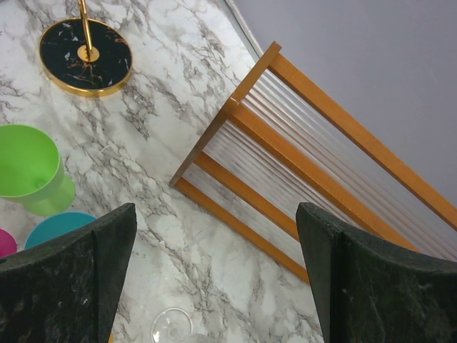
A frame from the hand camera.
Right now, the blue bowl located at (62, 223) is 0.231 m from the gripper tips.
